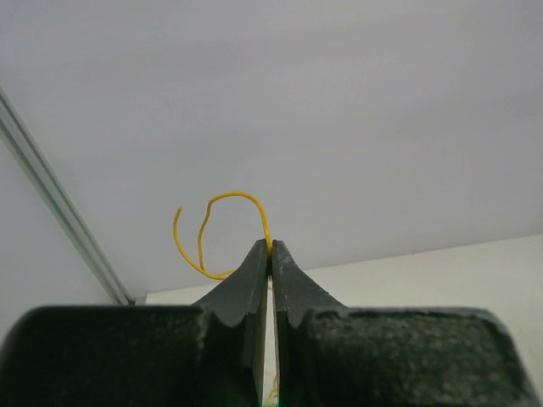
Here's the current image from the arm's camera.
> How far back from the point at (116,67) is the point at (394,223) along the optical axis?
10.8 inches.
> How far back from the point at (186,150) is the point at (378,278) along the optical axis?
7.9 inches.
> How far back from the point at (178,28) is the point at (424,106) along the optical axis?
4.7 inches.
